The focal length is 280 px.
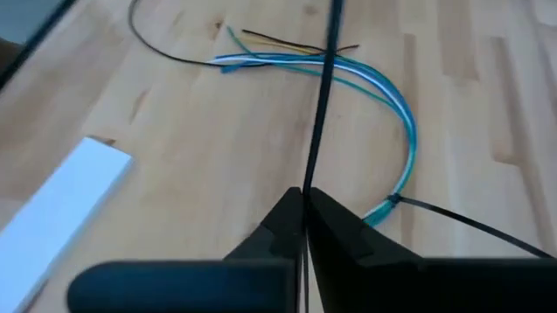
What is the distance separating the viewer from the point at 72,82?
289 mm

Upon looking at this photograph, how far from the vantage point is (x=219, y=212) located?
0.239 metres

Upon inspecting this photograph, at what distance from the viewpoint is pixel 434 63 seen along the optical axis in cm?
32.8

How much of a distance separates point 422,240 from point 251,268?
244 mm

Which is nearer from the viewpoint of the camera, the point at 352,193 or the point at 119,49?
the point at 352,193

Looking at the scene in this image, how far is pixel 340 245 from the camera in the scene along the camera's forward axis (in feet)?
0.216

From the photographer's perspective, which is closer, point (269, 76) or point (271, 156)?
point (271, 156)

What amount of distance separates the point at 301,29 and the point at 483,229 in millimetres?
283

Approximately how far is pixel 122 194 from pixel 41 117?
122 millimetres

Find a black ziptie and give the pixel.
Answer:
[323, 95]

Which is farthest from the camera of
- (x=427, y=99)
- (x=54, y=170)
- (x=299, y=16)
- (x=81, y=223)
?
(x=299, y=16)

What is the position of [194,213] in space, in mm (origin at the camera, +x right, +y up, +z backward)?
(-71, -48, -237)

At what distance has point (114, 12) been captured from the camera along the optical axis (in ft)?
1.111

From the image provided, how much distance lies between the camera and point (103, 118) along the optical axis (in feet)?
0.895

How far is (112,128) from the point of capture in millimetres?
269

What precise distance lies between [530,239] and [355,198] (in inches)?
5.94

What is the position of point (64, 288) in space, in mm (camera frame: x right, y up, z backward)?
(-159, -98, -207)

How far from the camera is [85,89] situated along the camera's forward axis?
0.287m
